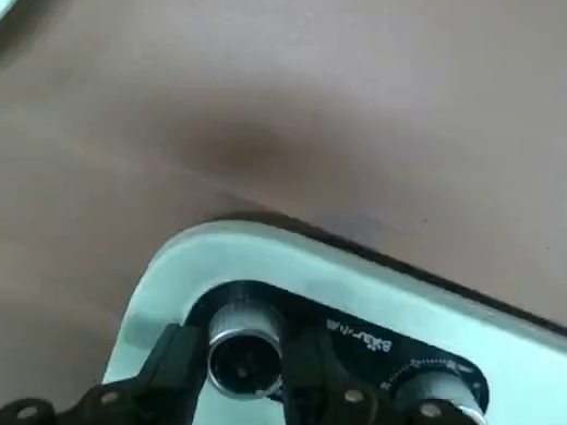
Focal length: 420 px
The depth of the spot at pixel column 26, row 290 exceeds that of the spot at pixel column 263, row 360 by 68 millimeters.
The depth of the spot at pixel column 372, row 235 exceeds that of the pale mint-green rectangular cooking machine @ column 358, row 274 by 52 millimeters.
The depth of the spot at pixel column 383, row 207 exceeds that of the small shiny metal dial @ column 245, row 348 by 60 millimeters.
